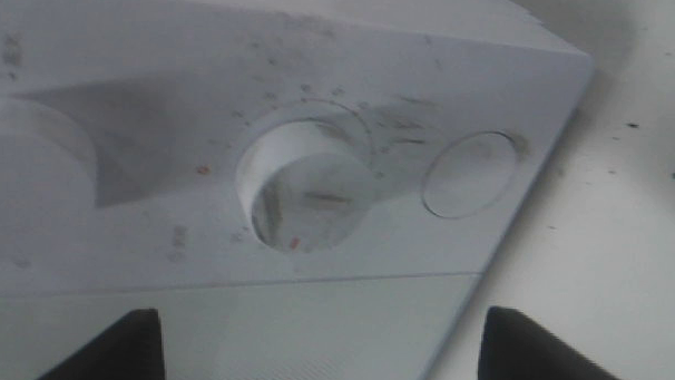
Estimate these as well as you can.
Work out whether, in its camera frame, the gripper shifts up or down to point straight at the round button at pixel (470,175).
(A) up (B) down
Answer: (A)
